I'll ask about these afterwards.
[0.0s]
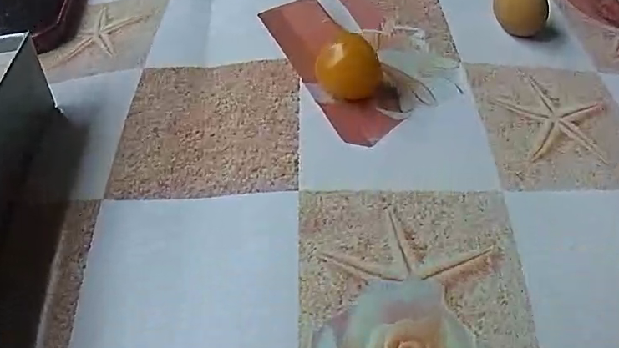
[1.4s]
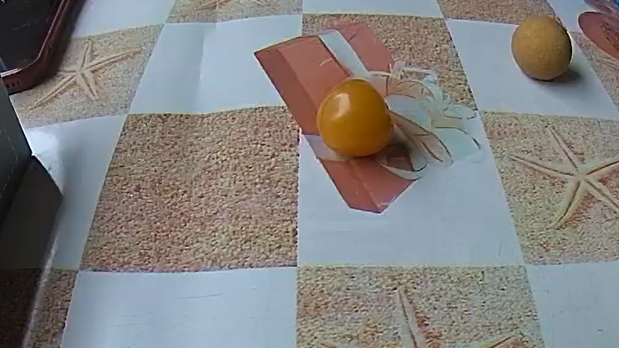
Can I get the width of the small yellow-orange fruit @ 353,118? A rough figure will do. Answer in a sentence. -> That'd be about 2 cm.
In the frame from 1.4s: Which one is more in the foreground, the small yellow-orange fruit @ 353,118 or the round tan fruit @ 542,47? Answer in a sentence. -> It's the small yellow-orange fruit.
